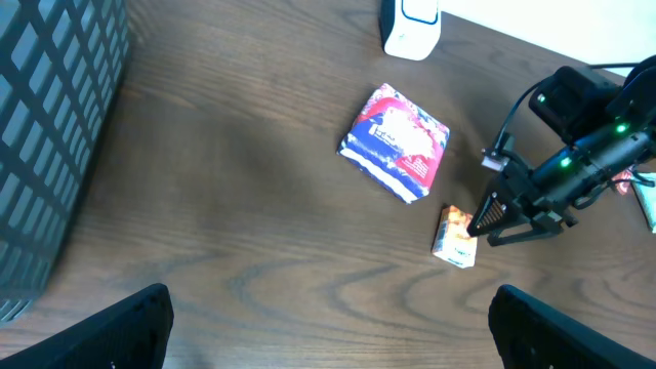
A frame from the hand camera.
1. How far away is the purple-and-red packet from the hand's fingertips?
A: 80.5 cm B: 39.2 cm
B: 39.2 cm
